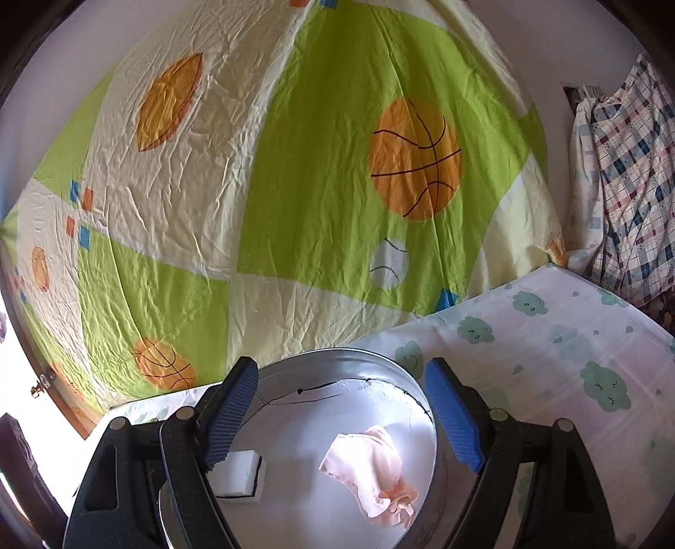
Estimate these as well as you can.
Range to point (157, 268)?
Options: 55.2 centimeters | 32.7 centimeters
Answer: 32.7 centimeters
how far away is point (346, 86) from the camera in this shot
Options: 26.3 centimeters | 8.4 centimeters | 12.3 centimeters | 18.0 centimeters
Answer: 26.3 centimeters
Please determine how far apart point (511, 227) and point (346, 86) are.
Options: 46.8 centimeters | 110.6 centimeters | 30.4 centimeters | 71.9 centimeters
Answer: 30.4 centimeters
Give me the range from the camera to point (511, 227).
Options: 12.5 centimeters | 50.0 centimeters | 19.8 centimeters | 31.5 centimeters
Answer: 31.5 centimeters
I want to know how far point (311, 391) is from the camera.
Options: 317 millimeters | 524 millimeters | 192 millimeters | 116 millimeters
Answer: 317 millimeters
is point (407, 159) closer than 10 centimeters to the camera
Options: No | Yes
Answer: No
